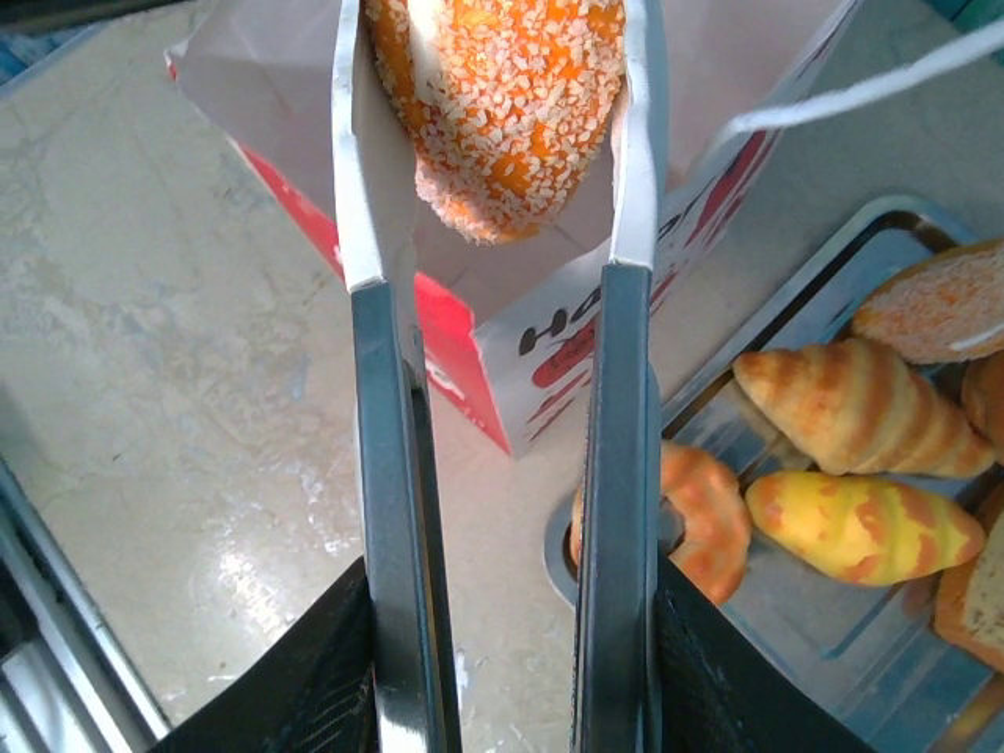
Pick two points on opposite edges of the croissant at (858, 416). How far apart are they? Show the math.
Real size ~ 7.8 cm
Edges: (817, 465), (905, 362)
Size in pixels = sqrt((905 - 817)**2 + (465 - 362)**2) = 135 px
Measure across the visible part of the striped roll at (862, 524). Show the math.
Real size ~ 6.0 cm
Edges: (852, 582), (871, 477)
Size in pixels = sqrt((871 - 852)**2 + (582 - 477)**2) = 107 px
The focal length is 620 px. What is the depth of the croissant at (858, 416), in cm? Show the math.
Depth = focal length * real size / size in pixels = 620 * 7.8 / 135 = 35.8 cm
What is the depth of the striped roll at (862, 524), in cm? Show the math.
Depth = focal length * real size / size in pixels = 620 * 6.0 / 107 = 34.8 cm
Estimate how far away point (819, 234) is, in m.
0.412
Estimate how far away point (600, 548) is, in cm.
7.6
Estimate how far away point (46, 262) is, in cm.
43.1
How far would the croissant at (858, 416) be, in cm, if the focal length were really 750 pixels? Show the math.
Depth = focal length * real size / size in pixels = 750 * 7.8 / 135 = 43.3 cm
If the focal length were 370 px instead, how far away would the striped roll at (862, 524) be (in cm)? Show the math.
Depth = focal length * real size / size in pixels = 370 * 6.0 / 107 = 20.7 cm
